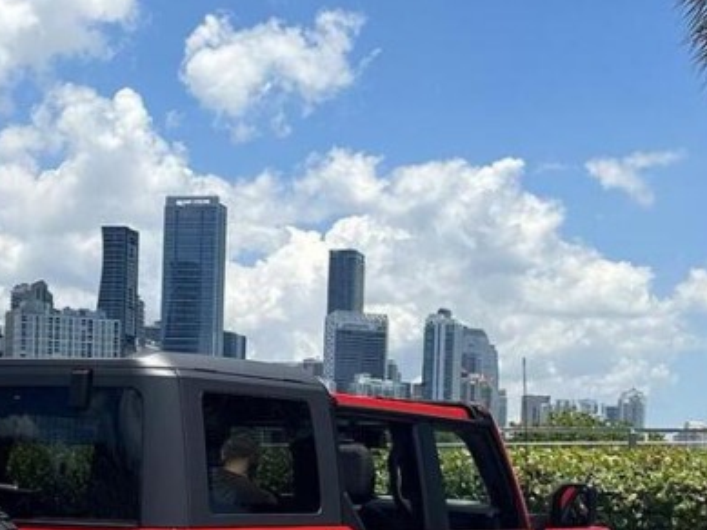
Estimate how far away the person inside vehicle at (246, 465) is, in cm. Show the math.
Edge pixels: (232, 430), (261, 512)
Actual span: about 28.3 cm
Span in the image = sqrt((261 - 232)^2 + (512 - 430)^2) = 87 px
Focal length: about 1510 px
Distance = focal length * actual span / span in the image = 1510 * 28.3 / 87 = 491.2 cm
